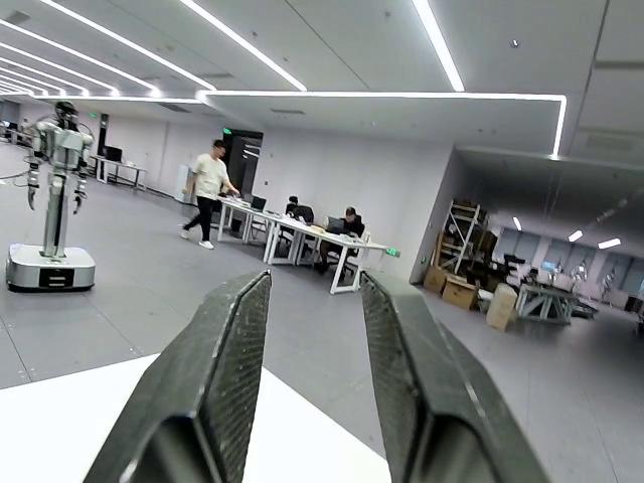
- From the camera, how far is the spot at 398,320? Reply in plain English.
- The z-distance from the camera to the spot at 398,320 is 67 mm.
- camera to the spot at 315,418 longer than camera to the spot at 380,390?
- Yes.
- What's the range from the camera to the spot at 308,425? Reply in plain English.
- From the lens, the spot at 308,425 is about 507 mm away.
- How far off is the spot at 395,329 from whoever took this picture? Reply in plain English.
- The spot at 395,329 is at a depth of 66 mm.
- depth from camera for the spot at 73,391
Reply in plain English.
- The spot at 73,391 sits 447 mm from the camera.
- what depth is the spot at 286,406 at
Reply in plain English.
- The spot at 286,406 is at a depth of 541 mm.
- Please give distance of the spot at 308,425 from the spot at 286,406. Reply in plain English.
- Going straight from the spot at 308,425 to the spot at 286,406 covers 55 mm.
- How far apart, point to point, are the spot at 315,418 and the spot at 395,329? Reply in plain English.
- The distance from the spot at 315,418 to the spot at 395,329 is 527 mm.
